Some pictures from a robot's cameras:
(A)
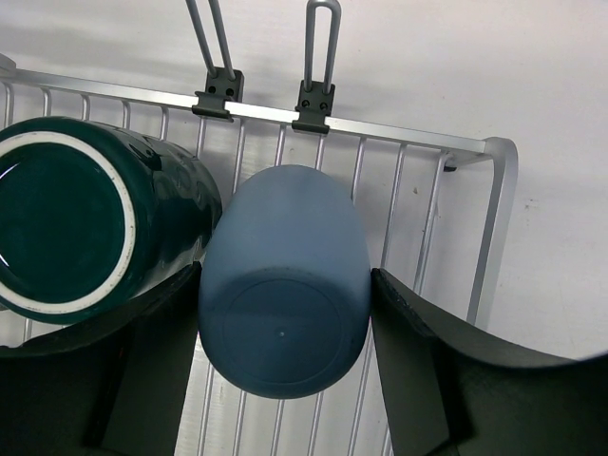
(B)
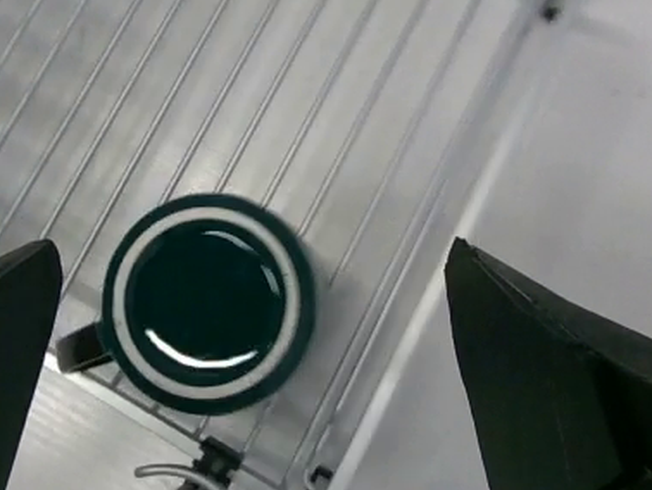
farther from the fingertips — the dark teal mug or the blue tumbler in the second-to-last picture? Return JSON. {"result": "dark teal mug"}
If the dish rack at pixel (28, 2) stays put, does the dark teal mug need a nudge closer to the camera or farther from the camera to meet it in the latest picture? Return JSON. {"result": "farther"}
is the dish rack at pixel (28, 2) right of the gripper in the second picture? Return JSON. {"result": false}
